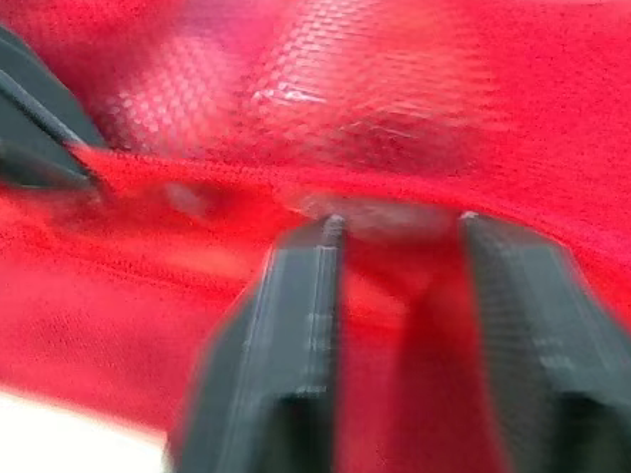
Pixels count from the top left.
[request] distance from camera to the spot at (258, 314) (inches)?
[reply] around 2.7 in
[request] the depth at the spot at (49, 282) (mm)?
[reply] around 133 mm
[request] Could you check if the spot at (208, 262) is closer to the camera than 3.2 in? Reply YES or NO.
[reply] NO
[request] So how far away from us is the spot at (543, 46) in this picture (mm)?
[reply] around 137 mm
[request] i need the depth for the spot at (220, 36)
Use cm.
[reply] around 14.1 cm
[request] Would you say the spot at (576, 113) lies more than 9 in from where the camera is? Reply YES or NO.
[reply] NO
